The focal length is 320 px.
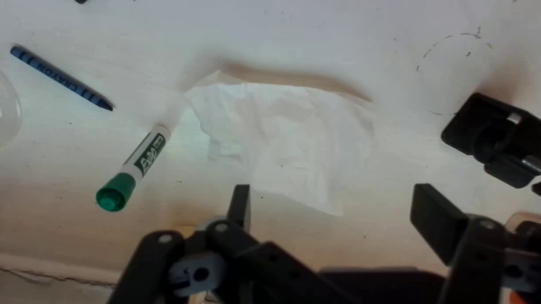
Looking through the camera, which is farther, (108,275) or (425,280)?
(108,275)

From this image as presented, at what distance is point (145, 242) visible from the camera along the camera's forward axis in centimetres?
10.9

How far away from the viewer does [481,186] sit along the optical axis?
1.230ft

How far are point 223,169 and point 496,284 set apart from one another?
28.3 centimetres

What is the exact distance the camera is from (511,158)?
275 mm

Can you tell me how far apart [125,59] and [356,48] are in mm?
205

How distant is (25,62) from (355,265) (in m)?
0.414

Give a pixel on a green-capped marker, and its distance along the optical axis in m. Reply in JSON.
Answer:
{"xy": [139, 165], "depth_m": 0.245}

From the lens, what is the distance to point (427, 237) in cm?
14.6

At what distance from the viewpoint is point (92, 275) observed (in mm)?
398

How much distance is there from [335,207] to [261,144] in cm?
12.0

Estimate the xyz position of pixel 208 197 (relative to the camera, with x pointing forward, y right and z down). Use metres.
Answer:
(0.354, -0.068, 0.050)

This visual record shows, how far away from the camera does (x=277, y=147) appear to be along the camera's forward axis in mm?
331

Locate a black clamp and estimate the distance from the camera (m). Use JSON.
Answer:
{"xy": [495, 134], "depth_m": 0.292}

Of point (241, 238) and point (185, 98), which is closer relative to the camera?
point (241, 238)

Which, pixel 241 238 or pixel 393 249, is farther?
pixel 393 249

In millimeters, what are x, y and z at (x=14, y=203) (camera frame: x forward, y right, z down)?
(346, -273, 55)

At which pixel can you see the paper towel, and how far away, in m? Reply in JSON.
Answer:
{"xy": [288, 139], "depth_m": 0.329}

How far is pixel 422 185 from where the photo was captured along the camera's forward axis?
5.99 inches

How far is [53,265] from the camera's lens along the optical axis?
388mm
